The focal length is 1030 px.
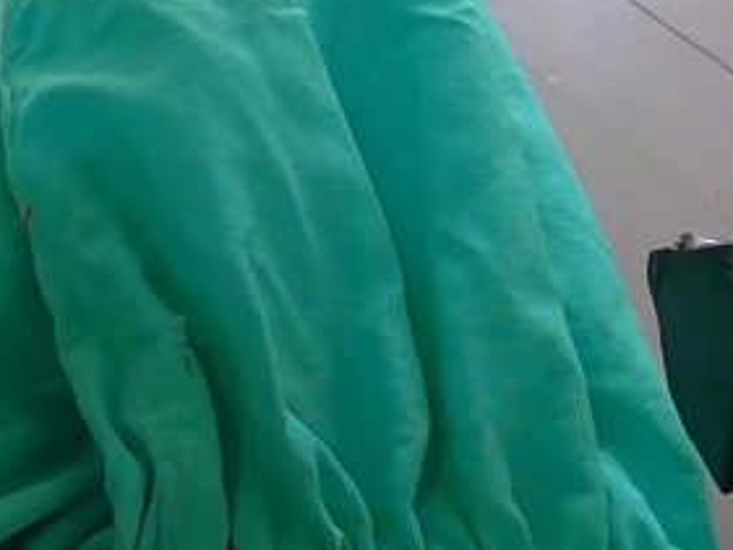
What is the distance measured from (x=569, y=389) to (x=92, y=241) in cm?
5.4

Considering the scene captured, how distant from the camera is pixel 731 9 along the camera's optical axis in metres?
0.22

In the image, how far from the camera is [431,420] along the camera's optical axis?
11.4 centimetres

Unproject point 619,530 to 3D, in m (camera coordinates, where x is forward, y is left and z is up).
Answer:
(0.115, -0.026, -0.026)

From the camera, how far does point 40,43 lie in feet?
0.39

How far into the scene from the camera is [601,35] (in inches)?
8.21

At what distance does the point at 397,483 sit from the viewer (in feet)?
0.36

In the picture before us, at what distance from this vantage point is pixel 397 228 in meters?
0.12

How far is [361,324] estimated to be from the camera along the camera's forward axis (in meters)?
0.11

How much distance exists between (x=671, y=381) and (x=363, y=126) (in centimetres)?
4.8

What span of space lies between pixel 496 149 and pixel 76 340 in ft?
0.18

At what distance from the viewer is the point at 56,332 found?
0.350 feet

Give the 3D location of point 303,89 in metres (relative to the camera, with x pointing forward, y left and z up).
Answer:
(0.120, 0.007, 0.022)

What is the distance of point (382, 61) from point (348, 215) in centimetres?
2.5

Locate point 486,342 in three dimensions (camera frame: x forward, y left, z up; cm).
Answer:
(11.6, -1.3, -0.7)

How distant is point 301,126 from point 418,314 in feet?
0.08

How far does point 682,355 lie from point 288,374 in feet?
0.13

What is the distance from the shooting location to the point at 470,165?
12.6 cm
